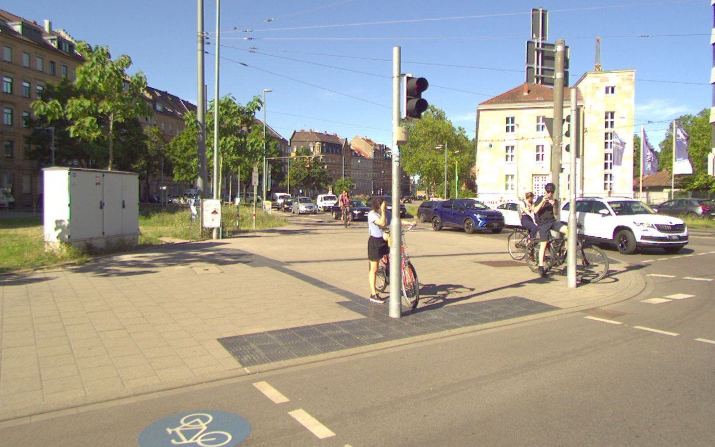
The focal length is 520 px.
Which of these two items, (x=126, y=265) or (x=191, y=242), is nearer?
(x=126, y=265)

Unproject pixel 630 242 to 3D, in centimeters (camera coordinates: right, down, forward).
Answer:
(808, 52, 1585)

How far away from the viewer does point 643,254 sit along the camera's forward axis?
1503 cm

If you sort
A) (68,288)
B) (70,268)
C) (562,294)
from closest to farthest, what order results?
1. (68,288)
2. (562,294)
3. (70,268)

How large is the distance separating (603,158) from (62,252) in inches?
2456

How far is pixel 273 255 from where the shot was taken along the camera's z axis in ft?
39.4

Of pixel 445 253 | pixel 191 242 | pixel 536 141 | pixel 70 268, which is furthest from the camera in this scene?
pixel 536 141

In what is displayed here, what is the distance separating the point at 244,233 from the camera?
1816 cm

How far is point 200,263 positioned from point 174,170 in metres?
61.4

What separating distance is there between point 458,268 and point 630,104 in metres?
59.4

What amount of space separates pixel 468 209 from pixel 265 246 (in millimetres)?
13172

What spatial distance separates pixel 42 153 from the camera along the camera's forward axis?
47.4m

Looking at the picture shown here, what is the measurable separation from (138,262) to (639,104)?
2498 inches

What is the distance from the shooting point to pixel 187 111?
74.7 feet

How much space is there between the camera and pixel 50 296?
22.9 ft

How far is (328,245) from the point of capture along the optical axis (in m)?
14.7

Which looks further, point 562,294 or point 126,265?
point 126,265

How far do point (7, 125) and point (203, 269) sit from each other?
192 ft

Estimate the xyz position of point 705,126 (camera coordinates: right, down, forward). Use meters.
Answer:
(51.01, -13.73, 78.57)

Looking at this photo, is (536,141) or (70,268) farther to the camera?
(536,141)

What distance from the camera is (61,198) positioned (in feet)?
35.1

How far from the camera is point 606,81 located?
201 feet

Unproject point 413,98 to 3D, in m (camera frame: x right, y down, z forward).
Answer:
(0.72, -1.59, 6.79)
